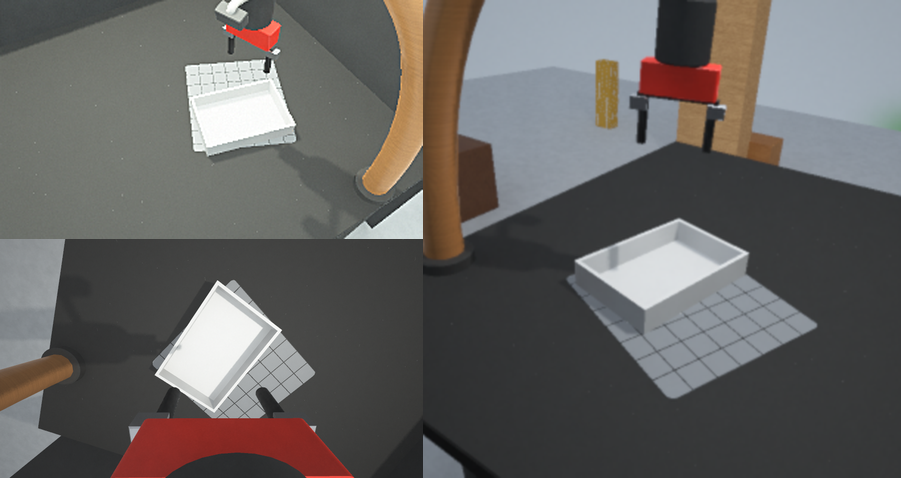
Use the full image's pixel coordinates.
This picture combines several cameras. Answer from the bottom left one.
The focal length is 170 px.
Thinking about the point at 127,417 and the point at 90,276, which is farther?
the point at 127,417

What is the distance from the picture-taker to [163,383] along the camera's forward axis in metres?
0.420

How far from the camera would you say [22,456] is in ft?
4.597

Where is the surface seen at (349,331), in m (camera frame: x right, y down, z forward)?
(0.309, -0.061, 0.381)

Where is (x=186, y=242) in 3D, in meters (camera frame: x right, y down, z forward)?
(-0.049, -0.230, 0.338)

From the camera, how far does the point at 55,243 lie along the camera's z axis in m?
0.984

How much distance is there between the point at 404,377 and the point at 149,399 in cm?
62.3

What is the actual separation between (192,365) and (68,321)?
11.56 inches

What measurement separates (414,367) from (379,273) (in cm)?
24.5

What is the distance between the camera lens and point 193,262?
348 millimetres

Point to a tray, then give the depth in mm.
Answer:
(217,348), 390 mm

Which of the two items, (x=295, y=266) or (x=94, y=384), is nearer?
(x=295, y=266)

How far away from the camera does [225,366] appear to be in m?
0.402

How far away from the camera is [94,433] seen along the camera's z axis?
1.516 feet

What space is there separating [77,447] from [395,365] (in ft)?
3.115

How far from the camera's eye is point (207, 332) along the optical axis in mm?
381

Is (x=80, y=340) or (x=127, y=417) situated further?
(x=127, y=417)

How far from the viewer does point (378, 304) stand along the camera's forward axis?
36.5cm
